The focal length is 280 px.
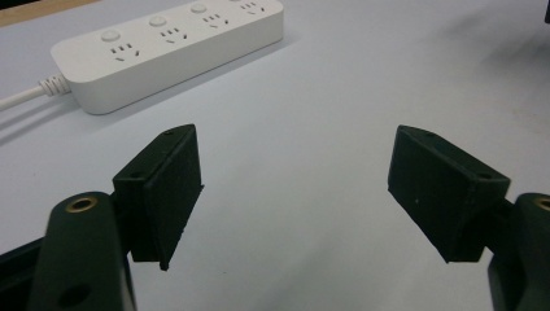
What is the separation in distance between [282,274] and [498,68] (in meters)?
0.293

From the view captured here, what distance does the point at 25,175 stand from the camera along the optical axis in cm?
18.5

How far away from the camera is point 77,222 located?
0.065 m

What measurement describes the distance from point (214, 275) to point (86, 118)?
0.165 metres

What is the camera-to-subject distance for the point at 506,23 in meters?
0.334

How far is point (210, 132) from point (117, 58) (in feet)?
0.302

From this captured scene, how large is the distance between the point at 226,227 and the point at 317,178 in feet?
0.220

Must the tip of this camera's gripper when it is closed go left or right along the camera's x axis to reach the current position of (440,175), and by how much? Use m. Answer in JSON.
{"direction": "right", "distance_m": 0.044}

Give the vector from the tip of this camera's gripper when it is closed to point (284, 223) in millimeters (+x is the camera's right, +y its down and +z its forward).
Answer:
(1, 45, 60)

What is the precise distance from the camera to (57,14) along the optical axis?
0.317 meters

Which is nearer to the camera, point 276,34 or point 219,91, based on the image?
point 219,91

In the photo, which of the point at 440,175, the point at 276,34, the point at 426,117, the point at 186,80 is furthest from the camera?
the point at 276,34

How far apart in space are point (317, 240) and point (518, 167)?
157 millimetres

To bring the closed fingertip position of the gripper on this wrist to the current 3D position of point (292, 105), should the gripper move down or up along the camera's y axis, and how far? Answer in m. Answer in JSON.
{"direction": "up", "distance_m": 0.037}

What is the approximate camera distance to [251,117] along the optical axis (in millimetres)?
223

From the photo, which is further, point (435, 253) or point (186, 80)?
point (186, 80)

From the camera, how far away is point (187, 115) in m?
0.223

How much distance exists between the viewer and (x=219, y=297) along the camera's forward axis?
0.464 ft

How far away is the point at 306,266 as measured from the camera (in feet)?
0.499

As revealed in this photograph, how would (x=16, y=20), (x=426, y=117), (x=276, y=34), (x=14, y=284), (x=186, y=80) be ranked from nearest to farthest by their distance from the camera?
(x=14, y=284) → (x=426, y=117) → (x=186, y=80) → (x=276, y=34) → (x=16, y=20)

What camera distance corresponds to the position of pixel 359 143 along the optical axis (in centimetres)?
20.9

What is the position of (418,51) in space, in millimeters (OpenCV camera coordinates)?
(149, -109, 291)

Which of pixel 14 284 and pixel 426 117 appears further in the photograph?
pixel 426 117

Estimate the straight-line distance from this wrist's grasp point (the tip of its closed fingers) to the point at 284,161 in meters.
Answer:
0.090

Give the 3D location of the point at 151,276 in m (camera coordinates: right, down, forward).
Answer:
(-0.065, 0.063, 0.147)

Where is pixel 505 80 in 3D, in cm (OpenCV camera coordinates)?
(21.7, -7.0, 26.3)

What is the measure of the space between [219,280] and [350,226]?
0.263 ft
